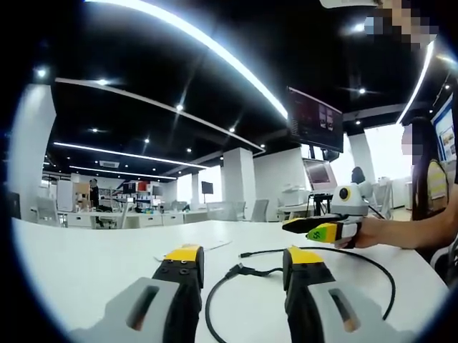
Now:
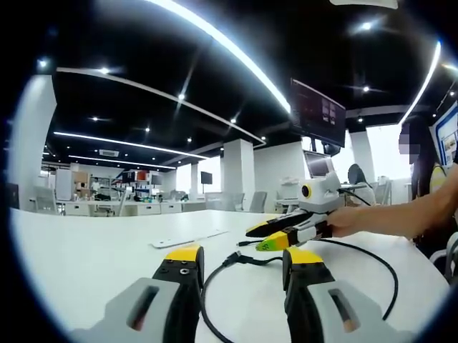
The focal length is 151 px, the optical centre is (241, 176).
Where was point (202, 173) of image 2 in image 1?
[203, 183]
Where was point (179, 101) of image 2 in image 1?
[178, 111]
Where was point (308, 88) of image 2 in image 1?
[304, 96]
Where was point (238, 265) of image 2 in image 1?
[240, 277]
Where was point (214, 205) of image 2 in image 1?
[216, 215]
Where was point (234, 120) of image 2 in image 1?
[232, 129]
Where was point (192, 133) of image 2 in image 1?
[192, 143]
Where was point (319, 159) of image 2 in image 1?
[318, 165]
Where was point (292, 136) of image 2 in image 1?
[290, 144]
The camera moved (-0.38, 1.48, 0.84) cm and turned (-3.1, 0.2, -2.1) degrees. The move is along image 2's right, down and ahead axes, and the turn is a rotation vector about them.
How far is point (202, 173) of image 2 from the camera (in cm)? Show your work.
In image 1: (203, 183)
Lens distortion: small
Without the rotation = (203, 183) rotated by (3.1, -0.2, 2.1) degrees = (202, 173)
Shift in x = 202 − 202 = 0 px, too small to triangulate
Estimated depth ≈ 398.9 cm
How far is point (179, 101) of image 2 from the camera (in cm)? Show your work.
In image 1: (178, 111)
Lens distortion: too large to triangulate
Estimated depth ≈ 232.6 cm
